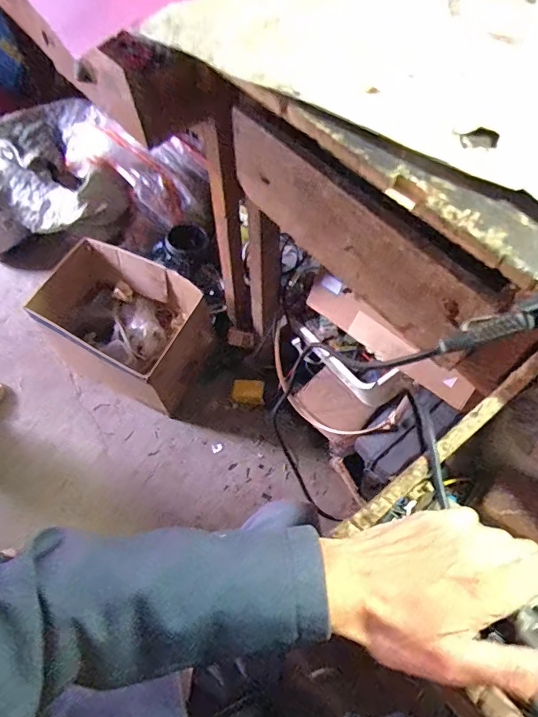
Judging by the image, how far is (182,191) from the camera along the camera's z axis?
1297mm

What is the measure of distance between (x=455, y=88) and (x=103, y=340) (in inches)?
37.31

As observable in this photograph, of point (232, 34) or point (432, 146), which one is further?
point (232, 34)

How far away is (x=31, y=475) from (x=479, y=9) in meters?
1.193

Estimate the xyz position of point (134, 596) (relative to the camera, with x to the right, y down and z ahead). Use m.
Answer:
(-0.086, 0.153, 0.286)

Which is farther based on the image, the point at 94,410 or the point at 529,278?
the point at 94,410

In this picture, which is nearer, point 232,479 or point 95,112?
point 232,479

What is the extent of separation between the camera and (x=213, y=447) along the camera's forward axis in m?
1.123

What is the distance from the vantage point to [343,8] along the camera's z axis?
1.742 ft

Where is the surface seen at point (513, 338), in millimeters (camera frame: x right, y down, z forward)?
(276, -23, 520)

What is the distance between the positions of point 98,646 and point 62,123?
4.759 feet

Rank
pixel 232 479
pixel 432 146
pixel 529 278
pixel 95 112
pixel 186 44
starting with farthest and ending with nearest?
1. pixel 95 112
2. pixel 232 479
3. pixel 186 44
4. pixel 432 146
5. pixel 529 278

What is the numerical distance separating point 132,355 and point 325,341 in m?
0.485

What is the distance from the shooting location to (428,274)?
0.463 m

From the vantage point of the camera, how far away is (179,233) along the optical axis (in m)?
1.228

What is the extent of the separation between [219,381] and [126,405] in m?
0.253

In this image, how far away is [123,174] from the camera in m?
1.220

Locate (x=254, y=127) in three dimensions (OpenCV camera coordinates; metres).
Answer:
(-0.019, -0.284, 0.562)

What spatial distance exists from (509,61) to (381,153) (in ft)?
0.637

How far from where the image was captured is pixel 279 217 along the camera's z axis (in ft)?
2.069

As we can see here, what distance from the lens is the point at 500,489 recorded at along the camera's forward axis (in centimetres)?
42.3

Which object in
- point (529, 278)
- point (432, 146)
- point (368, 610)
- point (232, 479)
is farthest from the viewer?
point (232, 479)

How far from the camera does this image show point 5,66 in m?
1.775
